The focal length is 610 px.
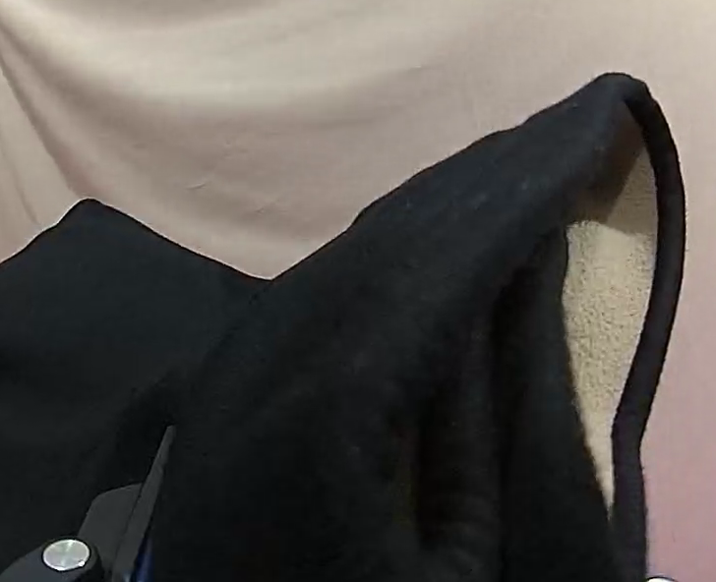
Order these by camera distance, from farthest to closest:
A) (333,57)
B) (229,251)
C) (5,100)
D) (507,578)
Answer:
(5,100), (229,251), (333,57), (507,578)

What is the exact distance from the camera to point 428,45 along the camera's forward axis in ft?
1.494

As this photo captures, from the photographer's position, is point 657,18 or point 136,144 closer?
point 657,18

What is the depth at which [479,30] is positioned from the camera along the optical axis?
0.441 metres

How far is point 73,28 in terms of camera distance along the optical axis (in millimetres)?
591

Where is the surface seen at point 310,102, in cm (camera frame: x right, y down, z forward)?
(-3.8, -15.9, 49.5)

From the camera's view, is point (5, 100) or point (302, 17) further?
point (5, 100)

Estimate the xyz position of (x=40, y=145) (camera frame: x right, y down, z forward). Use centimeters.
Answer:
(-39.1, -18.2, 66.6)

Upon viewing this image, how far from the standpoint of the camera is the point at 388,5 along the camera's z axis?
0.459 m

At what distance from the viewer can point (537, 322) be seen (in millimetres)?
75

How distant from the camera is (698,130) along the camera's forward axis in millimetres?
404

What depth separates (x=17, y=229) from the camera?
2.419 ft

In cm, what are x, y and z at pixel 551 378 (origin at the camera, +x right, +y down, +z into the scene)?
(2.3, 1.0, 7.0)

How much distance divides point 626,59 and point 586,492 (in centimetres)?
44.1

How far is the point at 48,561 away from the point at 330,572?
4.3 centimetres

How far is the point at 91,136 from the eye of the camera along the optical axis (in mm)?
601

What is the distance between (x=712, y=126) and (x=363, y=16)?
0.296 meters

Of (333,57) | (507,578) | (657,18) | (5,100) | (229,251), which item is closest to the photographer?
(507,578)

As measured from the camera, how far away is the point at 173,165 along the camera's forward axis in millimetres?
563

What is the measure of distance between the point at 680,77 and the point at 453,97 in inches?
7.27

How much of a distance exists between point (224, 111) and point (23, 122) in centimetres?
34.9

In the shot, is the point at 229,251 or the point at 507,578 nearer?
the point at 507,578

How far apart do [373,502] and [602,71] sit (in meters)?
0.445
